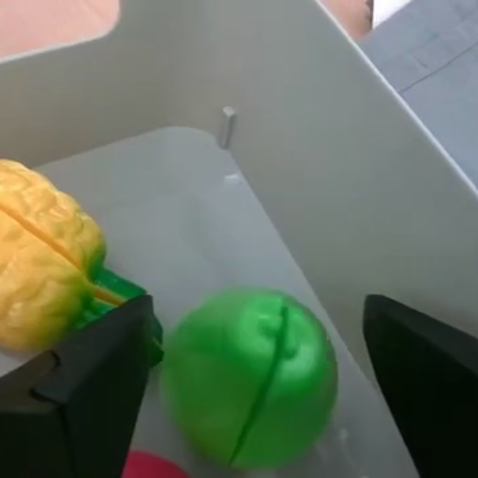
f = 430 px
Operator: If the toy pineapple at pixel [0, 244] and the green round toy were both pushed rightward across the camera's view, which of the green round toy or the toy pineapple would be in the lead?
Robot: the green round toy
Operator: Split the photo with one vertical cut so the toy pineapple and the green round toy land in different parts: is the green round toy in the left or right part?
Robot: right
